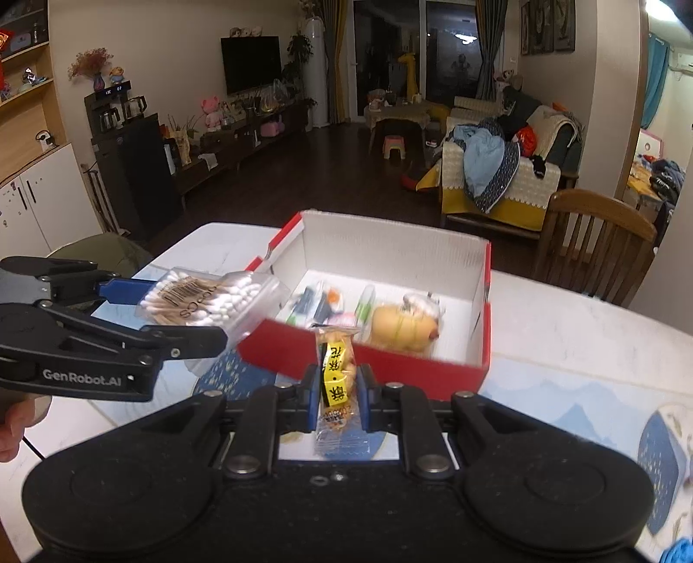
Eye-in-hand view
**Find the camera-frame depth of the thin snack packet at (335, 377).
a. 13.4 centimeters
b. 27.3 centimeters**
a.

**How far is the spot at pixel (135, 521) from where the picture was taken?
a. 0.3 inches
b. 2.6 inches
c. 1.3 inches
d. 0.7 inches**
c.

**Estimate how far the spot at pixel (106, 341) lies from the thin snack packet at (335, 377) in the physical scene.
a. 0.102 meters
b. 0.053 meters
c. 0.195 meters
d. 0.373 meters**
a.

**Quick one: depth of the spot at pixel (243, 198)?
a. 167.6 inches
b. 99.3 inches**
b.

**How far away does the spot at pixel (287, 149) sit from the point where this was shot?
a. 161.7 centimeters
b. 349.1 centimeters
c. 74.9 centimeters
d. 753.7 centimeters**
b.

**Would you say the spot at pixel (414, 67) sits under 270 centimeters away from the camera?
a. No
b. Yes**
a.

